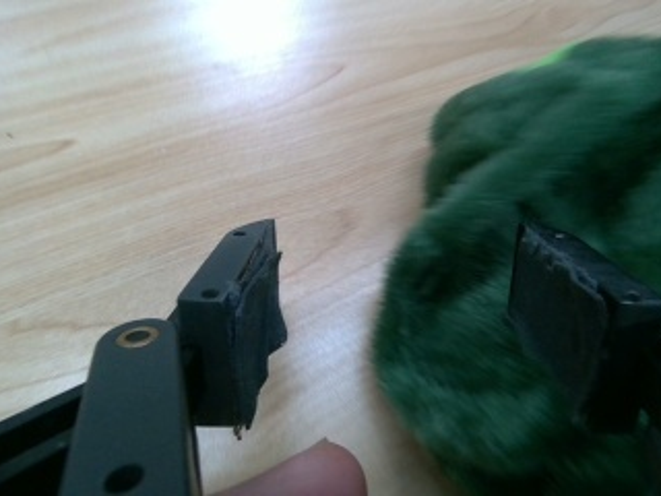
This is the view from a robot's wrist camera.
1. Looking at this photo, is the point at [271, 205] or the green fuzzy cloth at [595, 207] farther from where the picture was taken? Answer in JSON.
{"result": "point at [271, 205]"}
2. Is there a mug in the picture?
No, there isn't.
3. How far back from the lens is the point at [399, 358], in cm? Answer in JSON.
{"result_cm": 10.2}
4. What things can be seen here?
A fuzzy dark green item, two black gripper jaws, what looks like a fingertip, and a light wood-grain surface.
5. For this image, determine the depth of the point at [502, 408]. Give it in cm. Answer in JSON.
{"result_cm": 9.1}
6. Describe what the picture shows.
A black two-jawed gripper is held open over a light wood-grain surface, with a fuzzy dark green item on the right and what looks like a fingertip at the bottom edge.
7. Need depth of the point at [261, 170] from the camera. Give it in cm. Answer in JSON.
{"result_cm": 15.0}
